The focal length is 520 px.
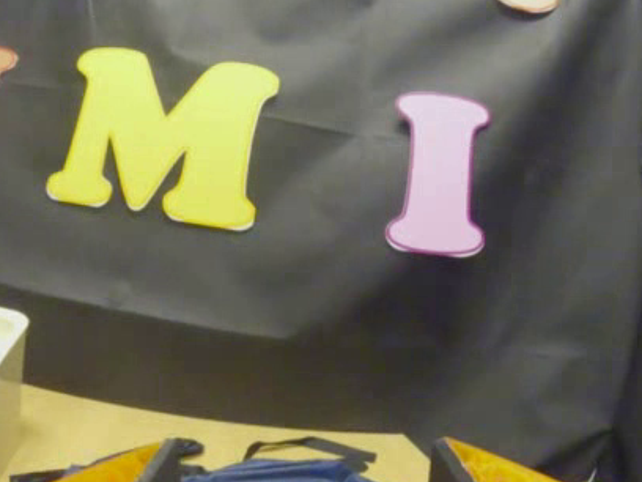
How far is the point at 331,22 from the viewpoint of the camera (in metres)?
0.84

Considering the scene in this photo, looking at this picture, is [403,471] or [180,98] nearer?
[403,471]

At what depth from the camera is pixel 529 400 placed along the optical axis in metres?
0.81

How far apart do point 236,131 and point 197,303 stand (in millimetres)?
307

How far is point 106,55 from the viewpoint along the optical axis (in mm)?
789

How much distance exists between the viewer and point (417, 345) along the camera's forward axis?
0.80 metres

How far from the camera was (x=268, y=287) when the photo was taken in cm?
76.3

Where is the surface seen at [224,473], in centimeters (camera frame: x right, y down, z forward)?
(-9.6, 26.5, 46.9)

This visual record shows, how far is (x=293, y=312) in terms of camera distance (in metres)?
0.76

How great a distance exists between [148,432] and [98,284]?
26.3cm

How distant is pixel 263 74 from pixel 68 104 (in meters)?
0.34

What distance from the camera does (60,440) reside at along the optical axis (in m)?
0.57

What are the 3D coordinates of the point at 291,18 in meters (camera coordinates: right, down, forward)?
(-0.047, -0.444, 0.833)

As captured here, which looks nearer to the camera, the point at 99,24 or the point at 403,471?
the point at 403,471

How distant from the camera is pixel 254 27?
0.82m

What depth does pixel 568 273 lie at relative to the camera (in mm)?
808

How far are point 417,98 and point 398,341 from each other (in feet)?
1.43

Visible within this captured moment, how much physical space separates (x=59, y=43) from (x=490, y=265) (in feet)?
2.84

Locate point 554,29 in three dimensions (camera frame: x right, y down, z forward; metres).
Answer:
(0.435, -0.446, 0.818)

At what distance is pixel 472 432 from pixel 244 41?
2.787ft
